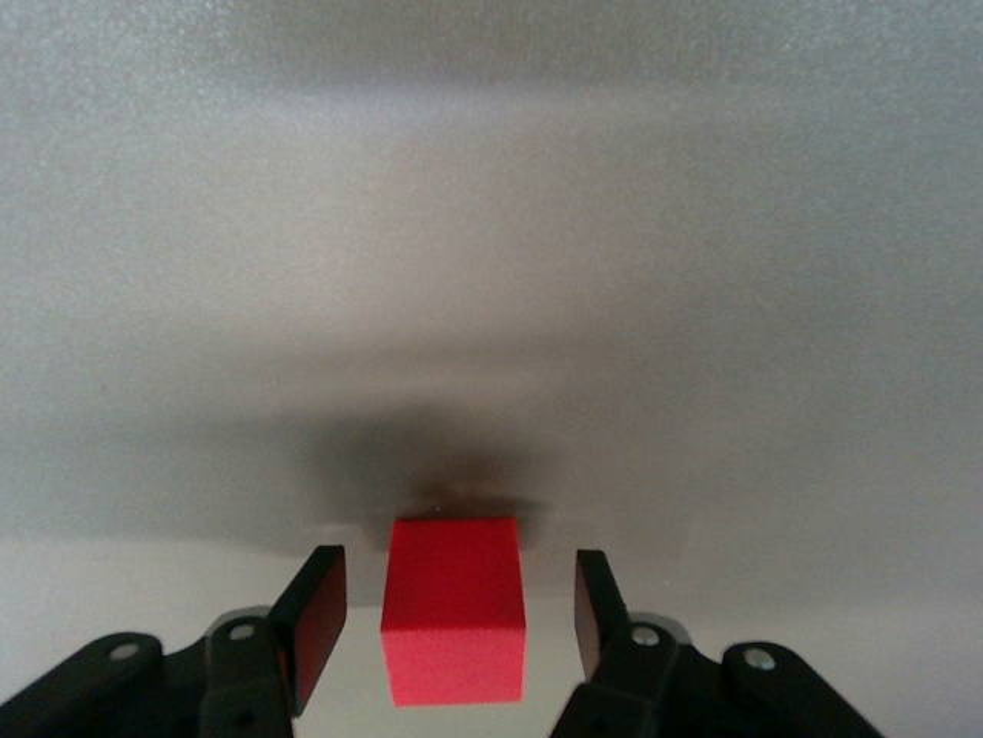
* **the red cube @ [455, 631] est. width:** 3.5 centimetres
